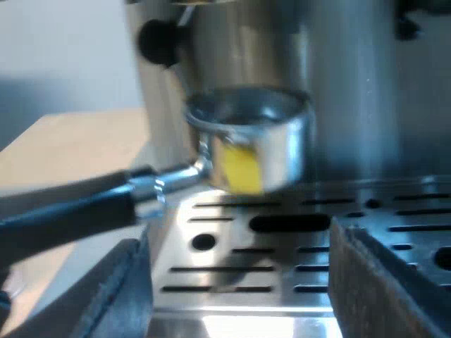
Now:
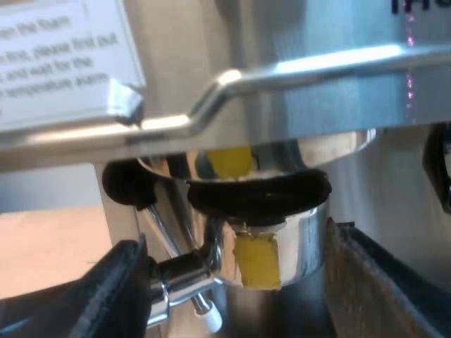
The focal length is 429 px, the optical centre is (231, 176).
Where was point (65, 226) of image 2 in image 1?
[96, 130]
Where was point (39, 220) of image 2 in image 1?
[73, 126]
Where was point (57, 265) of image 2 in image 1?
[92, 159]
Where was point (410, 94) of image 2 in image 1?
out of view
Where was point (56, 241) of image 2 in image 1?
[89, 142]
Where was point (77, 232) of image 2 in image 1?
[108, 134]
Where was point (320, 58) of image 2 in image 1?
out of view
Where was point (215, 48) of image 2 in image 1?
out of view
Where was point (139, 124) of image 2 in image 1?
out of view
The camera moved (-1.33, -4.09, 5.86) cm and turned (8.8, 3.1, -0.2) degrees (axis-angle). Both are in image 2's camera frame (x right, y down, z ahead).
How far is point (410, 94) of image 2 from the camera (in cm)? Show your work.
In image 1: out of view, so can't triangulate
Estimated depth ≈ 9.6 cm
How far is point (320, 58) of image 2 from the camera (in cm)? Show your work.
In image 1: out of view, so can't triangulate
Estimated depth ≈ 9.5 cm
